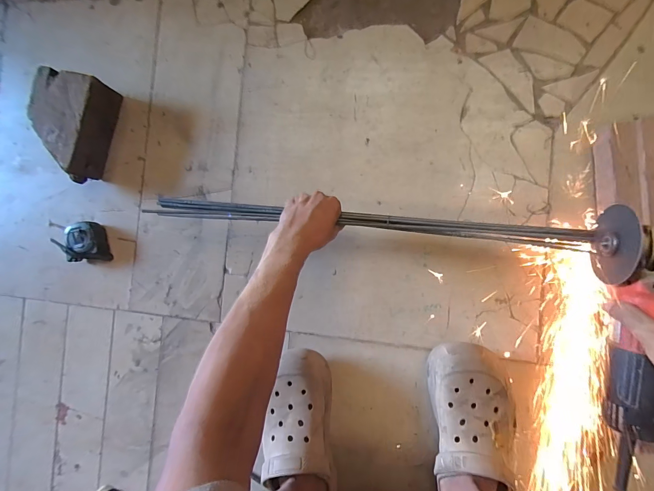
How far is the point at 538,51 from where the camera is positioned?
0.501m

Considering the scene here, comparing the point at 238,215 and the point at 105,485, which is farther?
the point at 105,485

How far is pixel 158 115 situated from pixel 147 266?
0.286 metres

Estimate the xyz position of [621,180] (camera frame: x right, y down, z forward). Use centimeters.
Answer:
(41.3, -9.1, 44.1)

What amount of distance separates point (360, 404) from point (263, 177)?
42.3 centimetres

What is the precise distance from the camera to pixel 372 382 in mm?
527

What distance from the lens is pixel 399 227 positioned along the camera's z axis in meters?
0.451

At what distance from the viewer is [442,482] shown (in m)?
0.445

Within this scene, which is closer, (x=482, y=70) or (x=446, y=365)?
(x=446, y=365)

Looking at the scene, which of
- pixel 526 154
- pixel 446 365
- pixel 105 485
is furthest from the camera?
pixel 105 485

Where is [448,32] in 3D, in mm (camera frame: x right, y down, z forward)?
(202, -353, 522)

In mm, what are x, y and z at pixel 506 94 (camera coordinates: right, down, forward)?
(287, -242, 503)

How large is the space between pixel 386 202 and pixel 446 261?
0.446ft

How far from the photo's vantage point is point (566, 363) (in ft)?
1.542

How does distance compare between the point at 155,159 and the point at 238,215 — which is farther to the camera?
the point at 155,159

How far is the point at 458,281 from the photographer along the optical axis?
503mm

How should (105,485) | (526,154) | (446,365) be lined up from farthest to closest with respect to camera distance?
(105,485)
(526,154)
(446,365)

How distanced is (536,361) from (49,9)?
44.49 inches

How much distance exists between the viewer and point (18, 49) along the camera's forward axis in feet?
2.176

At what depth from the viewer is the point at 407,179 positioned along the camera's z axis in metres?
0.526

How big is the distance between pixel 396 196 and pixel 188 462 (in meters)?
0.442

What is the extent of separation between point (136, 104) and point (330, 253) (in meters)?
0.472

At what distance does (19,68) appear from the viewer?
0.655 m
